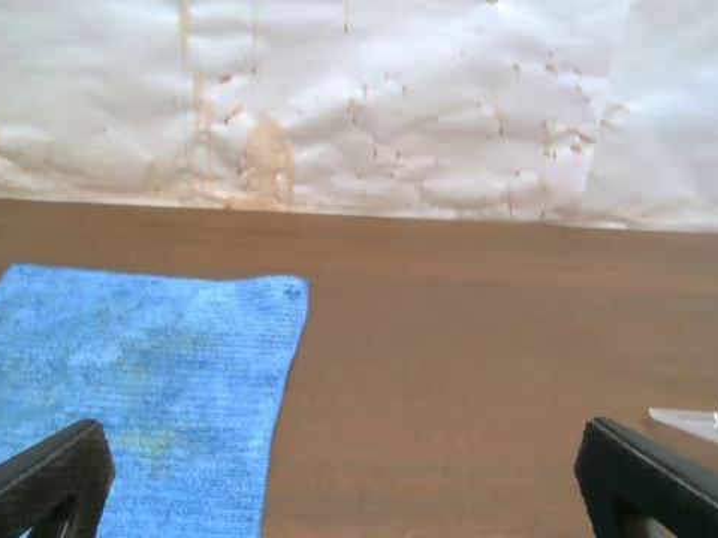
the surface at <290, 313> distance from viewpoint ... 0.414 m.
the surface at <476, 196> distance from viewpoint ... 0.610 m.
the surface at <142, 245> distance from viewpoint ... 0.514 m.
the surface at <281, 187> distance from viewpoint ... 0.604 m.
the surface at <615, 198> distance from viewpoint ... 0.612 m.
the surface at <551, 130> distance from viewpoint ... 0.574 m.
